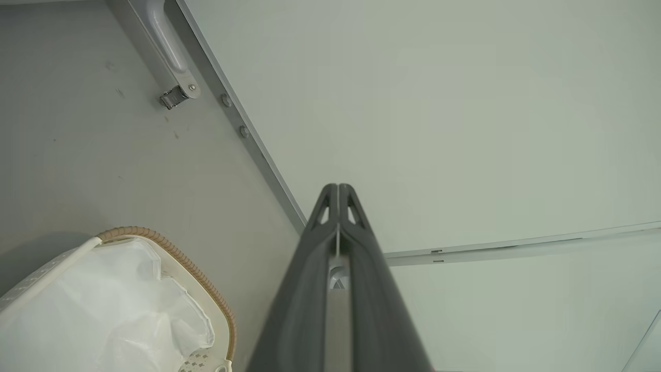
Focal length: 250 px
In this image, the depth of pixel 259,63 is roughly 60.3cm.
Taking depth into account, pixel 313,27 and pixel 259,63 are 15.7cm apart.
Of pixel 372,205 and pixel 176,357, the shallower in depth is pixel 176,357.
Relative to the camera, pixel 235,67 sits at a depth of 61.9cm.
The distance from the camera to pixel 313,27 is 53.7cm.
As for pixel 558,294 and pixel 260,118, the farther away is pixel 558,294.
